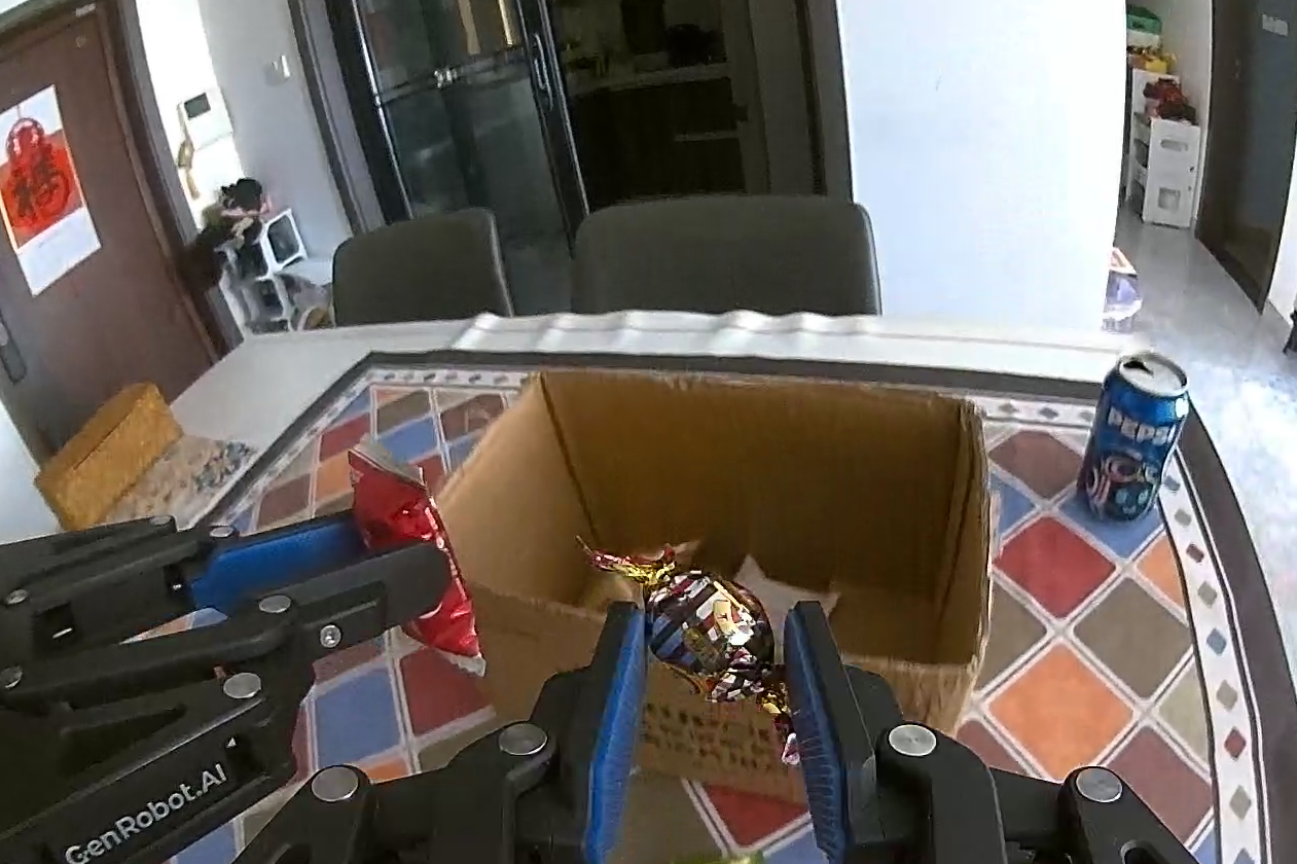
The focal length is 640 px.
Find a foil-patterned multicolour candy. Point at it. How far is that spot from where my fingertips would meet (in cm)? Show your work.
Where the fingertips would meet: at (720, 624), depth ≈ 12.9 cm
Foil-patterned multicolour candy: at (711, 631), depth ≈ 11.2 cm
Ahead = object depth - fingertip depth = 11.2 - 12.9 = -1.7 cm
Right of the fingertips ≈ -0.2 cm
Down from the fingertips ≈ -0.3 cm
Straight-line distance = sqrt(ahead^2 + right^2 + down^2) = sqrt((-1.7)^2 + (-0.2)^2 + (-0.3)^2) = 1.7 cm
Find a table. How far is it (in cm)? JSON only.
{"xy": [1097, 667], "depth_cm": 29.8}
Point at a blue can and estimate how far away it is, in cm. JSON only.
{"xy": [1131, 450], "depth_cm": 33.5}
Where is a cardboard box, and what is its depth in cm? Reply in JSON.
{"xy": [766, 482], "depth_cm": 33.2}
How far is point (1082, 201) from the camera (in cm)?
109.7
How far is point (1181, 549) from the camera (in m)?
0.34
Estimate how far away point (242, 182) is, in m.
1.57
